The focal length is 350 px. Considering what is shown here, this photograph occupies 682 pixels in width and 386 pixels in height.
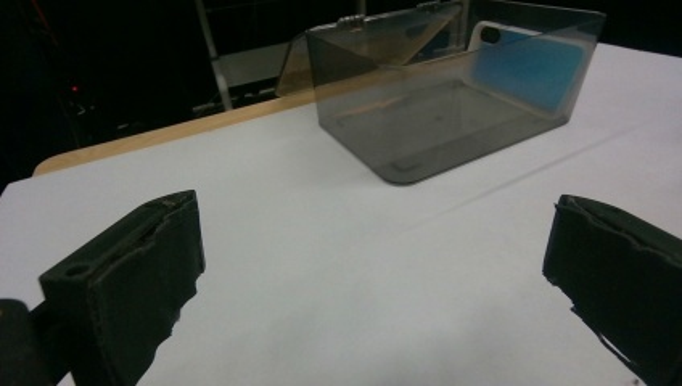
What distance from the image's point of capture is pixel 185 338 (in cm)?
19.5

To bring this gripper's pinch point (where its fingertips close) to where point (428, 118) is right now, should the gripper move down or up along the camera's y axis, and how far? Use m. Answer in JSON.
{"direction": "up", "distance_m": 0.063}

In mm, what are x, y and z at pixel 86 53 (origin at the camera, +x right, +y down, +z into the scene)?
(-1125, -616, 1526)

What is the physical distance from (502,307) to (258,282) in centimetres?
14.6

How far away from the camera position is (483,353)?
0.17m

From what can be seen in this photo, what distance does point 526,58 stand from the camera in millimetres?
275

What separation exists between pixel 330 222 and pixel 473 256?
4.04 inches

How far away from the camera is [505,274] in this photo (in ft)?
0.69

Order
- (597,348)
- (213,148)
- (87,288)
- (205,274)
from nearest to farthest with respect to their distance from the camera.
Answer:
(87,288) < (597,348) < (205,274) < (213,148)

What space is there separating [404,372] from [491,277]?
0.266ft

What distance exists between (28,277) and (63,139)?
121.7 centimetres

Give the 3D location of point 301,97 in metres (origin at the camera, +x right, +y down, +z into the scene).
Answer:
(-0.053, -0.129, 0.469)

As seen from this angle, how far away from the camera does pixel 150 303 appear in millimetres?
67

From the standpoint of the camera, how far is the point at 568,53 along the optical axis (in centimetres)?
29.6

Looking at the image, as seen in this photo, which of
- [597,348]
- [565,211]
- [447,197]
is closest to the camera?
[565,211]

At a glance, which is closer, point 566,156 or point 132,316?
point 132,316

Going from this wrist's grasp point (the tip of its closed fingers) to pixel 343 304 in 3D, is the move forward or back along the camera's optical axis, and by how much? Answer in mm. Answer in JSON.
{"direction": "forward", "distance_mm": 91}

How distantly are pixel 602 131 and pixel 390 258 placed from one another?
266mm

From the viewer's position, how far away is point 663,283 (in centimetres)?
6.3

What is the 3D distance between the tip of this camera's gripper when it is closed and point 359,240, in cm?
13.4

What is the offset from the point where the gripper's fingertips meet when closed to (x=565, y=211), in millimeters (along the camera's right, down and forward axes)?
(43, -3, -33)

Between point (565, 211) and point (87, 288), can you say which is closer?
point (87, 288)

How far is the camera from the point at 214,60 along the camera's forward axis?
1.56m

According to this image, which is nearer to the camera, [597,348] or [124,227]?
[124,227]

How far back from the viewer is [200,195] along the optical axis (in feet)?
1.00

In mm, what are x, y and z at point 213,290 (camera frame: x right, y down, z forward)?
(-81, 61, 220)
